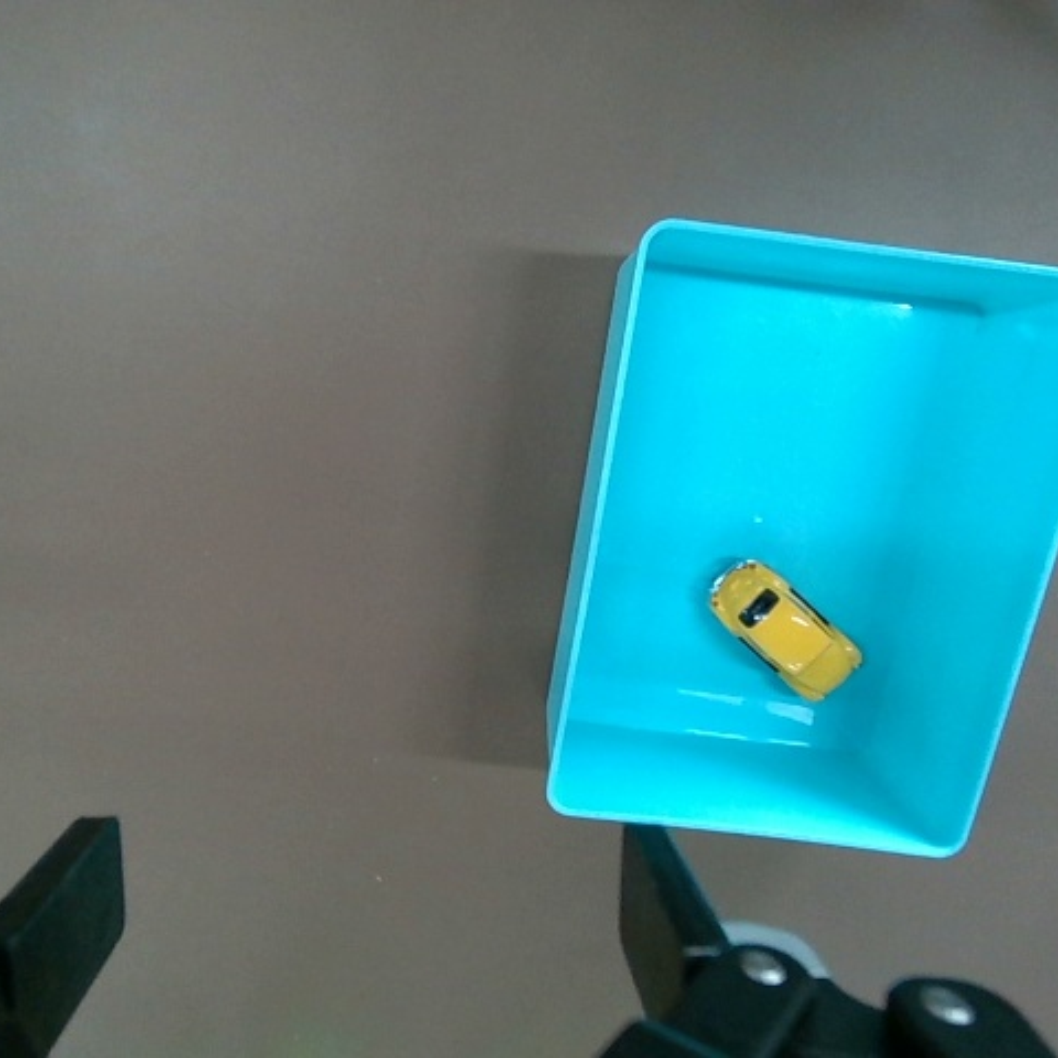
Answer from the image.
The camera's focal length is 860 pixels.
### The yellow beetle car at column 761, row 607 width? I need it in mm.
43 millimetres

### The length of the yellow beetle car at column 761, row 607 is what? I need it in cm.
close to 10.0 centimetres

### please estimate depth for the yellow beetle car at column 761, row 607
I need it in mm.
The yellow beetle car at column 761, row 607 sits about 522 millimetres away.

